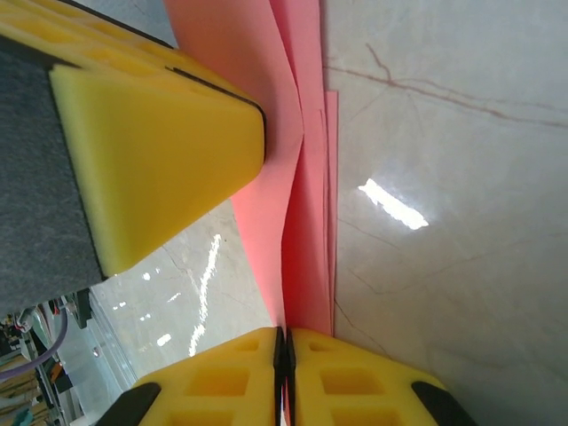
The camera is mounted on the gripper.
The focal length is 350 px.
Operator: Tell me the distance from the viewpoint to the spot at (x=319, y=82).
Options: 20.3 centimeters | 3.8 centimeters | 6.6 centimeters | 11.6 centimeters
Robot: 6.6 centimeters
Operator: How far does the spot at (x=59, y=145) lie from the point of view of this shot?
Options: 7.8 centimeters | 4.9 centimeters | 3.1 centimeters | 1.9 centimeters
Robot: 4.9 centimeters
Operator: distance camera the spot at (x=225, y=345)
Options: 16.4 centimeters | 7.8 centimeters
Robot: 7.8 centimeters
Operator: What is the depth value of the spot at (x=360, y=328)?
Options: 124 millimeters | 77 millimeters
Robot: 77 millimeters
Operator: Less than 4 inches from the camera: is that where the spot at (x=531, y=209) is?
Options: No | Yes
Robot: Yes
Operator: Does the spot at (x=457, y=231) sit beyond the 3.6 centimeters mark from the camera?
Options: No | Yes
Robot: Yes
